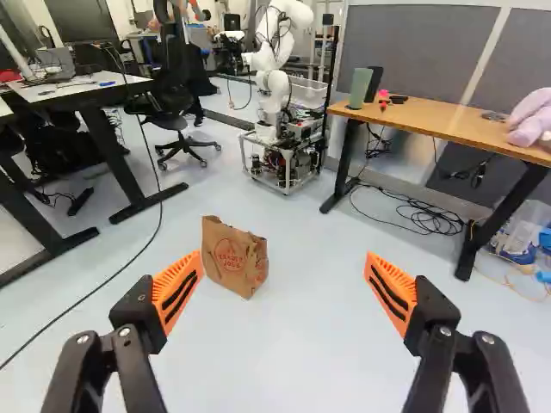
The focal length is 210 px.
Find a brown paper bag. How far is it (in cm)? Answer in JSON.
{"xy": [234, 256], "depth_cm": 99.9}
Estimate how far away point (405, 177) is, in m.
1.62
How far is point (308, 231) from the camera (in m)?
1.38
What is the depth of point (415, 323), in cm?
11.3
